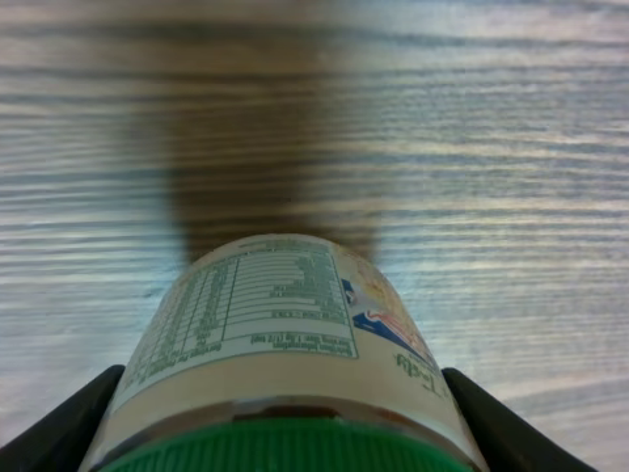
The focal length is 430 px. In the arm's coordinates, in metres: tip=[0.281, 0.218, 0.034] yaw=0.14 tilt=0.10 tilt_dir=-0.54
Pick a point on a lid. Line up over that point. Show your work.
Lid: at (281, 445)
Where the gripper would land: (284, 285)
Offset right in the picture ~ -0.004 m
Offset up in the picture ~ 0.027 m, ignoring height (the point only appears below the landing spot because of the viewpoint)
Picture right, in the arm's axes = (cos(yaw), sin(yaw)) = (cos(0.14), sin(0.14)) = (0.990, 0.140)
Picture up, in the arm's axes = (-sin(yaw), cos(yaw)) = (-0.140, 0.990)
Move = offset right * picture right + offset up * picture up = -0.004 * (0.990, 0.140) + 0.027 * (-0.140, 0.990) = (-0.008, 0.026) m
New position = tip + move = (0.281, 0.218) + (-0.008, 0.026) = (0.273, 0.244) m
Distance to move = sqrt((-0.008)**2 + 0.026**2) = 0.027 m
Lined up before the move (within 0.02 m)? 0.027 >= 0.02, so no
